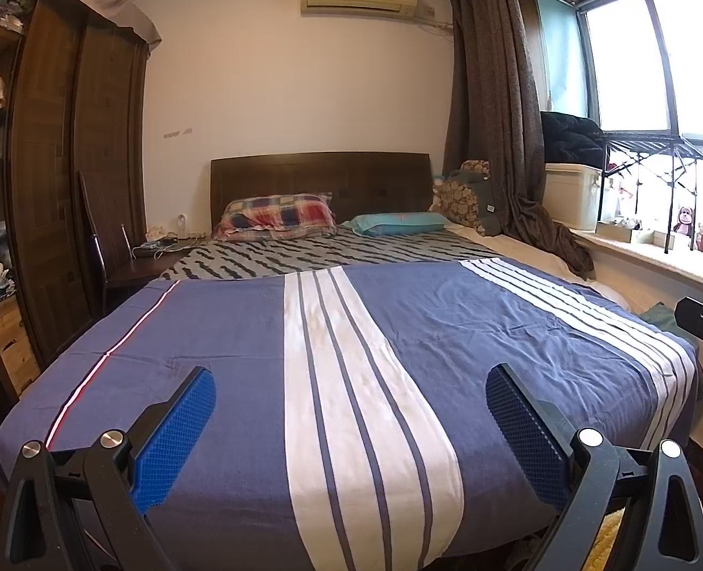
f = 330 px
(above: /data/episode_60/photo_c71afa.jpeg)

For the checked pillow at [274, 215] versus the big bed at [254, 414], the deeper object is the checked pillow.
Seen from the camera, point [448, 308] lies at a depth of seventy-nine centimetres.
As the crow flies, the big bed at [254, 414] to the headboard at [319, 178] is one hundred eighty-four centimetres.
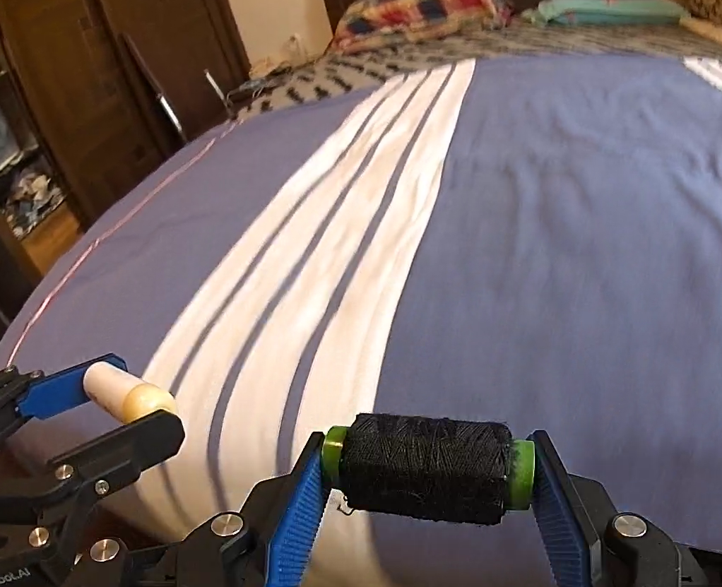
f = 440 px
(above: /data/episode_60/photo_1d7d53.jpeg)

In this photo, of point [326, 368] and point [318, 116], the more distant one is point [318, 116].
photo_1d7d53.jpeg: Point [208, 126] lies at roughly one hundred seventy-three centimetres from the camera.
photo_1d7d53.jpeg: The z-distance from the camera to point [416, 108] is sixty-two centimetres.
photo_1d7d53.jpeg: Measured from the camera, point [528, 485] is nine centimetres away.
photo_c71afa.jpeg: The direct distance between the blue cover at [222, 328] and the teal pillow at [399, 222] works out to one hundred thirty-two centimetres.
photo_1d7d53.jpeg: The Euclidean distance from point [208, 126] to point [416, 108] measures one hundred forty-two centimetres.
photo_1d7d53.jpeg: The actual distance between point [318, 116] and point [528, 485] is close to eighty centimetres.
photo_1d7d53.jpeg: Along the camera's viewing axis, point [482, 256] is twenty-seven centimetres out.
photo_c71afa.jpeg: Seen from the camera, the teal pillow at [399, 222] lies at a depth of one hundred eighty-two centimetres.
